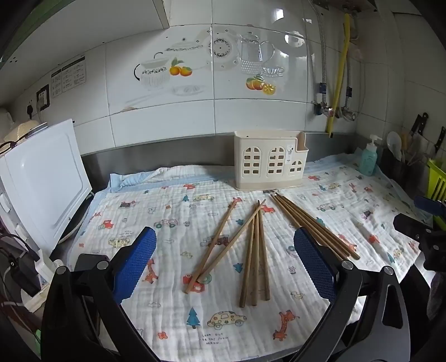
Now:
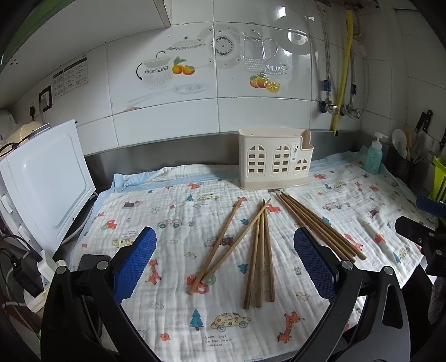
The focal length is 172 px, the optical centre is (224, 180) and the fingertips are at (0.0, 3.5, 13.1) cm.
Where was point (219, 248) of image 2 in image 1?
[214, 247]
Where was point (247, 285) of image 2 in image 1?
[243, 284]
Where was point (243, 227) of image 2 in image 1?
[238, 227]
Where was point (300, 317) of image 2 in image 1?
[295, 316]
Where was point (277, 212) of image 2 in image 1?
[272, 213]
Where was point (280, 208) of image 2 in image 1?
[275, 209]
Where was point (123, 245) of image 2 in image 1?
[121, 245]
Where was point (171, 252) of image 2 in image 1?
[167, 252]
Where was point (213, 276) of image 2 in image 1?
[209, 276]
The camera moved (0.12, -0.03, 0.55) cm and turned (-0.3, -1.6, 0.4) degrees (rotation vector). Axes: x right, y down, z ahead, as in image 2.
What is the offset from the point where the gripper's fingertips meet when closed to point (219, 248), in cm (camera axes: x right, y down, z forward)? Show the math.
Same point in image 1: (214, 247)
Lens distortion: small
With the camera's turn undone = (214, 247) rotated by (0.3, 1.6, -0.4) degrees = (219, 246)
Disparity in y = 246 - 248 = -2 px, too small to triangulate
Depth ~ 28.4 cm
Right of the camera ~ -1.0 cm
Down from the camera ~ 11.9 cm
From the fingertips = (right, down, depth) - fingertips = (-1.0, 11.9, 28.4) - (0.0, 3.5, 13.1) = (-1.0, 8.4, 15.3) cm
Between the fingers? no
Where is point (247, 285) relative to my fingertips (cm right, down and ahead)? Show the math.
Same point in image 1: (243, 284)
Lens distortion: too large to triangulate
Depth ~ 21.5 cm
Right of the camera ~ 3.3 cm
Down from the camera ~ 15.3 cm
From the fingertips = (right, down, depth) - fingertips = (3.3, 15.3, 21.5) - (0.0, 3.5, 13.1) = (3.3, 11.8, 8.4) cm
Between the fingers? no
